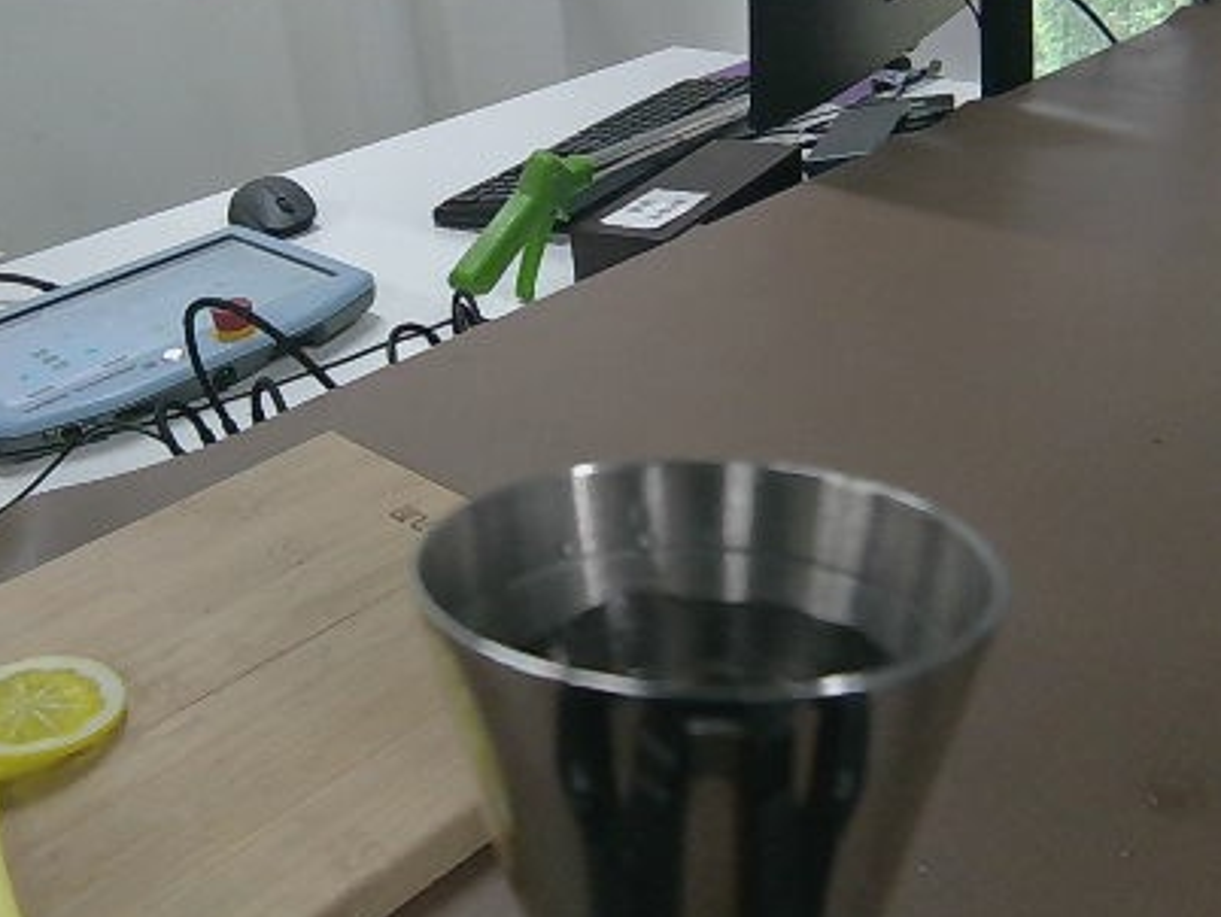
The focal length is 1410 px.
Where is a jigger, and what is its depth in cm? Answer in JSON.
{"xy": [712, 660], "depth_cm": 14.0}
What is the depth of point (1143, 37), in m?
1.215
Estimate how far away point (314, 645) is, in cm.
49.0
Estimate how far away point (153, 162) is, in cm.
275.2
